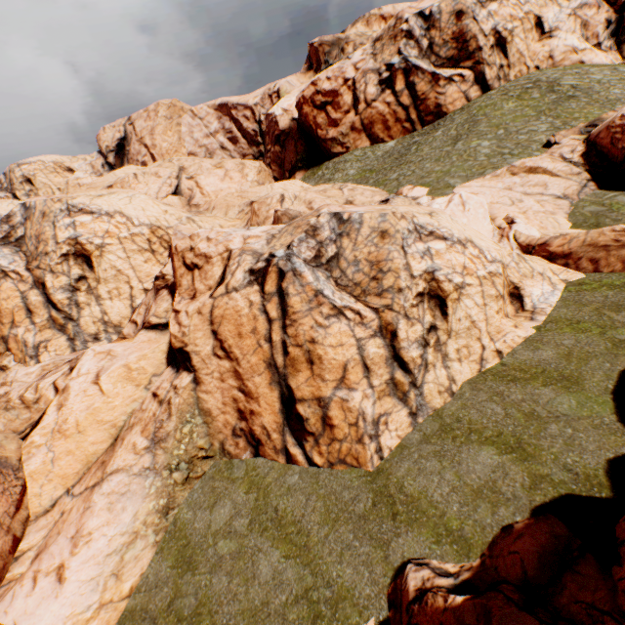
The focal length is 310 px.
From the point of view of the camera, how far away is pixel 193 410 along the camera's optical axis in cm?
1318

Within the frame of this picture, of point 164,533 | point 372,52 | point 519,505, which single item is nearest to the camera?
point 519,505

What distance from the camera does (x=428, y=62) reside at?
41719 millimetres

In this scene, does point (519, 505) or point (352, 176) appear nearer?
point (519, 505)

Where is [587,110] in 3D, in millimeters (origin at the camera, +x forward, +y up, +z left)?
(29672, 19148, -26102)

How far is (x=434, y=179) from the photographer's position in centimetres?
2825

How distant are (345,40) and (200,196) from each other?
139 feet

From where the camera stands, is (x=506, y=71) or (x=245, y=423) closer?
(x=245, y=423)

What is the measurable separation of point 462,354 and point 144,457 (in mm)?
12835

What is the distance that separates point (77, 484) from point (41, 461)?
1920 mm

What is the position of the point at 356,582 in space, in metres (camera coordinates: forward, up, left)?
(7.82, -6.76, -1.11)

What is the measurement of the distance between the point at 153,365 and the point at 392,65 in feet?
156

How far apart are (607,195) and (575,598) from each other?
22.8 metres

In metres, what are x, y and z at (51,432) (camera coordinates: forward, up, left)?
(13.77, -5.27, 11.51)

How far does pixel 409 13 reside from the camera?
136ft

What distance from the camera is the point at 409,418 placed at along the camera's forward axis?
11000mm

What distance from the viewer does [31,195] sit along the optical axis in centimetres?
7881

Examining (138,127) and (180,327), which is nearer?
(180,327)

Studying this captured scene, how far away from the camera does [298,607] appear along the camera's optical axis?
311 inches

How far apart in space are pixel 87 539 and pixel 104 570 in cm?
138

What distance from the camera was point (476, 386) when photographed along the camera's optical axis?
11.4 meters

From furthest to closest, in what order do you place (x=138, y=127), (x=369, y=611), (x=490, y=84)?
(x=138, y=127)
(x=490, y=84)
(x=369, y=611)

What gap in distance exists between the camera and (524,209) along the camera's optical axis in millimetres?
19906
